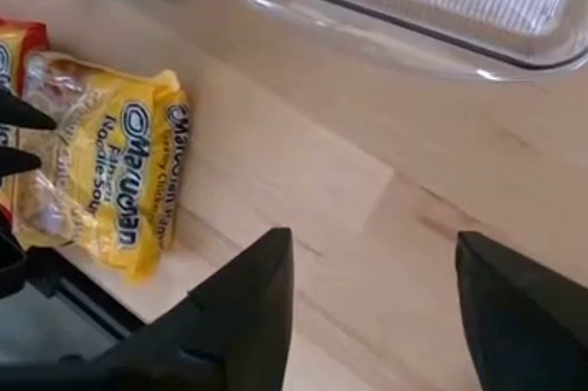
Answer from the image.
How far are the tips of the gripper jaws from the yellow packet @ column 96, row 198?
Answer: I'd put it at 27.2 cm.
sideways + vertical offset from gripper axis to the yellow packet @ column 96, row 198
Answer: It's 15.6 cm left and 8.4 cm down.
